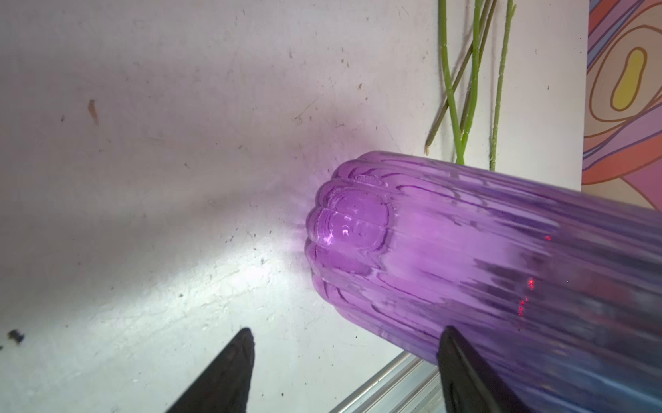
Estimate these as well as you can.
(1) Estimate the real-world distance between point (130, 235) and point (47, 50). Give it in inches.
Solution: 3.0 in
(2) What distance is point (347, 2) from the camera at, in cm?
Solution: 17.4 cm
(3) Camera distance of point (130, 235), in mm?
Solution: 131 mm
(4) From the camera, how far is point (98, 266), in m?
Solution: 0.127 m
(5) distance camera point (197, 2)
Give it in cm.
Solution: 13.1 cm
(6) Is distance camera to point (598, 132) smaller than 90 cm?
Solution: yes
